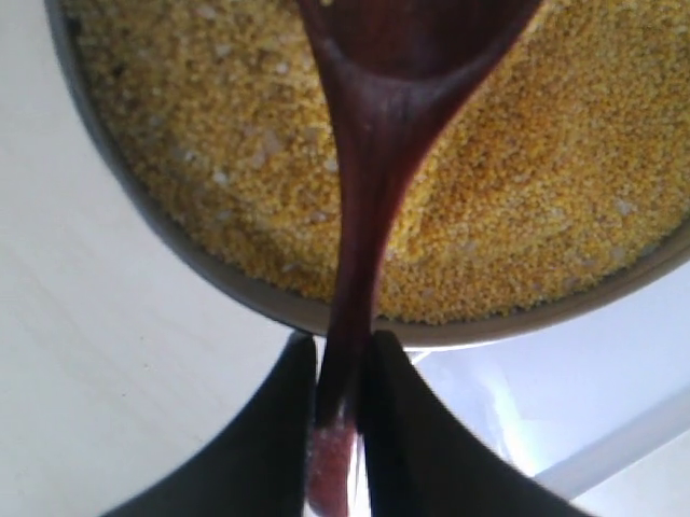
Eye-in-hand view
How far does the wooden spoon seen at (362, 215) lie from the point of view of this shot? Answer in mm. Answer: Somewhere near 97 millimetres.
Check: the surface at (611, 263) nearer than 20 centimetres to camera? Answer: Yes
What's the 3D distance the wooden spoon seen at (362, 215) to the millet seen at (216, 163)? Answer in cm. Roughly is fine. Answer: roughly 3 centimetres
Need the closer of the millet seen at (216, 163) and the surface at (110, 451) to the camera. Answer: The millet seen at (216, 163) is nearer the lens.
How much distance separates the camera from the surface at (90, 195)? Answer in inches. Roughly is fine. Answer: About 6 inches from the camera.
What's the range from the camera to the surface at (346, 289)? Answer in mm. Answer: Depth: 102 millimetres.
